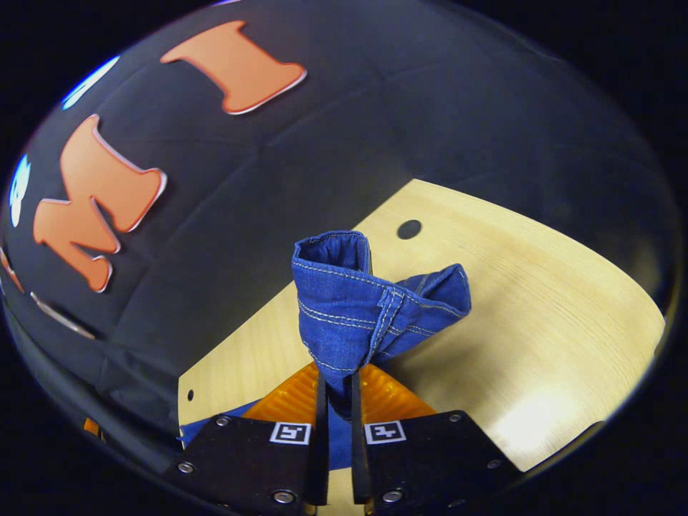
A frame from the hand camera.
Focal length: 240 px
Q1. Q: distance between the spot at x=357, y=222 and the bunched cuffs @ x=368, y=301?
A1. 497 millimetres

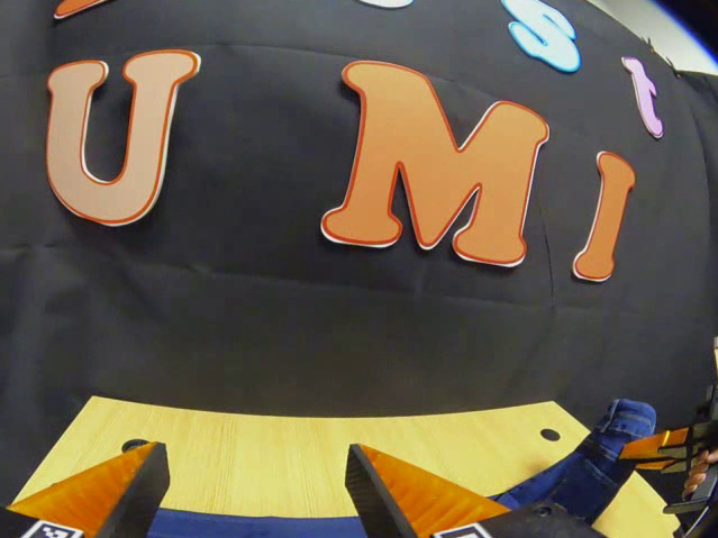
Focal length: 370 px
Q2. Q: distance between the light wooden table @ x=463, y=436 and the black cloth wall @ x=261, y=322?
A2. 546 millimetres

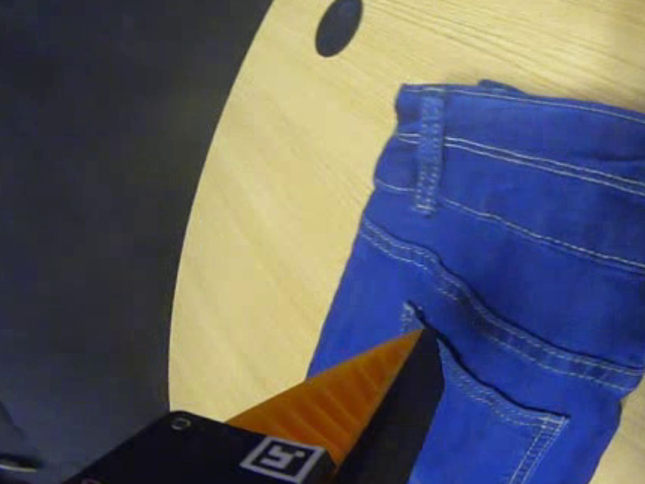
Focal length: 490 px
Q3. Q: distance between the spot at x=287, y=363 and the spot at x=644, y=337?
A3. 287 millimetres

